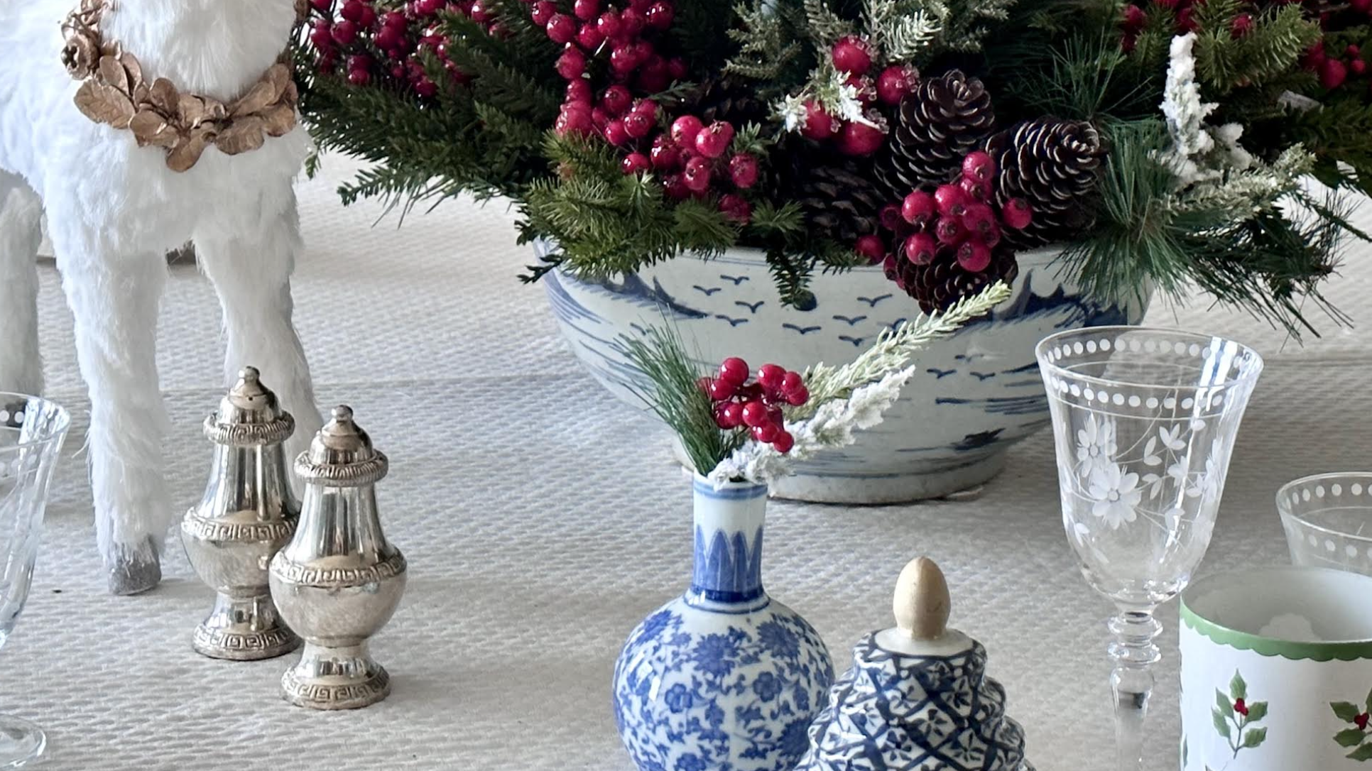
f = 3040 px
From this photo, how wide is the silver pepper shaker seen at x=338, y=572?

That'd be about 6 cm.

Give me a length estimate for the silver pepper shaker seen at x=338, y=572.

It's about 14 cm long.

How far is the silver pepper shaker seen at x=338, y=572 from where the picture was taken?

The depth is 143 cm.

